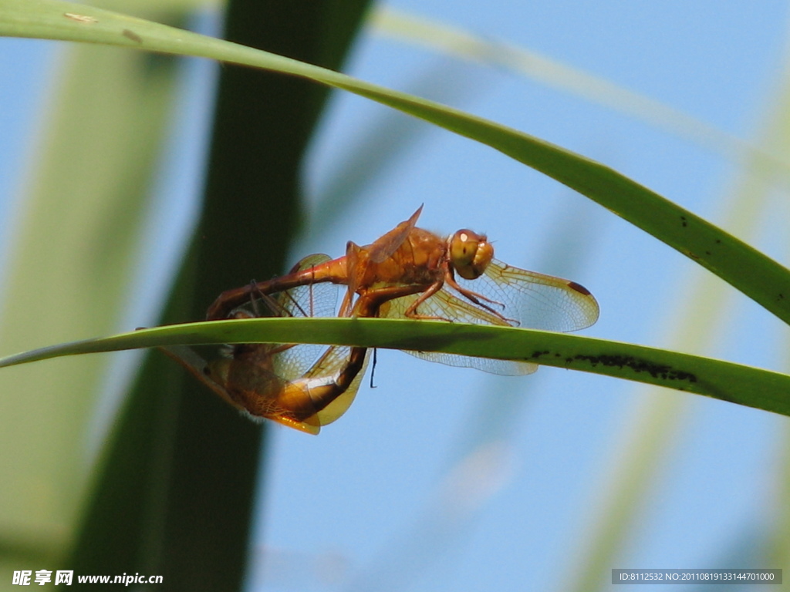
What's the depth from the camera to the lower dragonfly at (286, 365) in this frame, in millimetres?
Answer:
Depth: 134mm.
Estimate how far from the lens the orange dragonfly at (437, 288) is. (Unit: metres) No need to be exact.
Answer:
Maybe 0.14m.
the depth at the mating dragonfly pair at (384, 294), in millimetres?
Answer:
Looks like 140mm.
